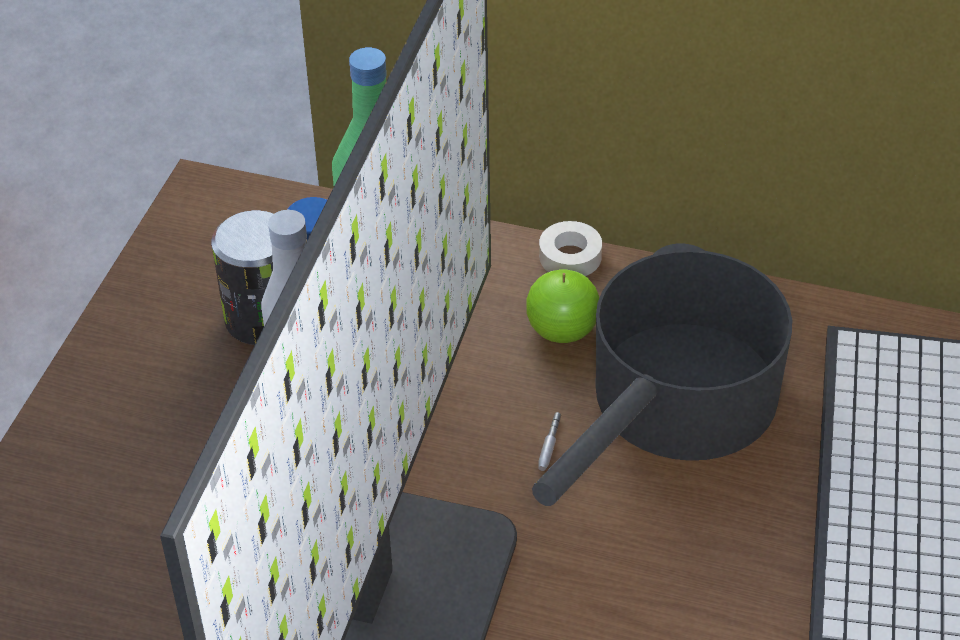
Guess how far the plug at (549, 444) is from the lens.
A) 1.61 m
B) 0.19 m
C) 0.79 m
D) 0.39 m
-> A
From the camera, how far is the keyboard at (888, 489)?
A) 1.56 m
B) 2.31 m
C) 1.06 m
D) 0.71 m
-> A
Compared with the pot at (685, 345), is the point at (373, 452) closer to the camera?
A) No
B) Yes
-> B
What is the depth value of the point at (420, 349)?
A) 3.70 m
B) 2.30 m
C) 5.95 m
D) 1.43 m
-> D
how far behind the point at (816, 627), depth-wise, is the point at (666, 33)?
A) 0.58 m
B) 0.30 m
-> A
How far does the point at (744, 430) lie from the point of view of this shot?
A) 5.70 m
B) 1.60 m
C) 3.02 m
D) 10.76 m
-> B
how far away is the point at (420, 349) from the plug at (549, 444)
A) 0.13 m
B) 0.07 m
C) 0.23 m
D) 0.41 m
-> C
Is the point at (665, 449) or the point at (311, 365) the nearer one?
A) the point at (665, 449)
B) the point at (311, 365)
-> B
